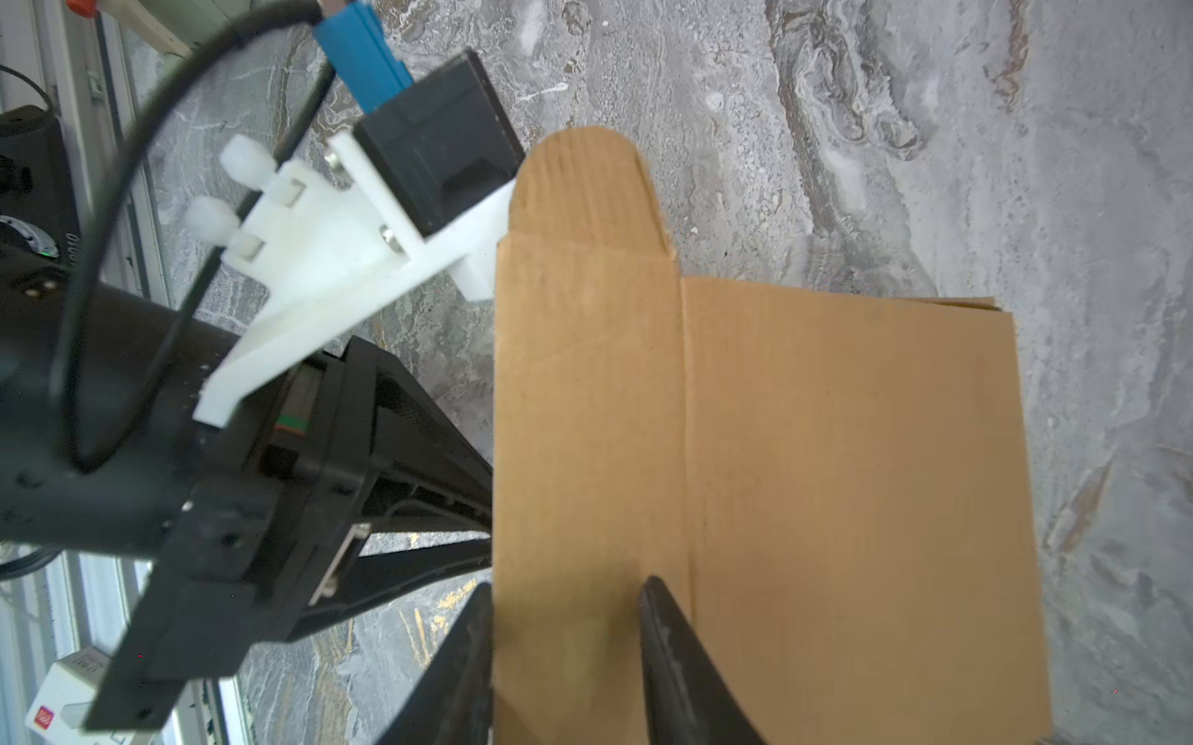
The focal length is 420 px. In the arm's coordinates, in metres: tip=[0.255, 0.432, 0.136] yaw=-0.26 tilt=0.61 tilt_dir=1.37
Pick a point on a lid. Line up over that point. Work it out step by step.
Lid: pixel (839, 484)
Going straight down, the gripper lands at: (575, 605)
Gap right in the image ≈ 0.079 m
Gap up in the image ≈ 0.023 m
Image right, in the arm's axes = (cos(yaw), sin(yaw)) = (cos(-0.26), sin(-0.26)) = (0.966, -0.257)
Image up, in the arm's axes = (-sin(yaw), cos(yaw)) = (0.257, 0.966)
Move = gap right × image right + gap up × image up = 0.079 × (0.966, -0.257) + 0.023 × (0.257, 0.966) = (0.082, 0.002) m
Target = tip + move = (0.255, 0.432) + (0.082, 0.002) = (0.337, 0.434) m
Distance to move = √(0.082² + 0.002²) = 0.082 m
Lined up already (within 0.02 m)? 0.082 ≥ 0.02, so no
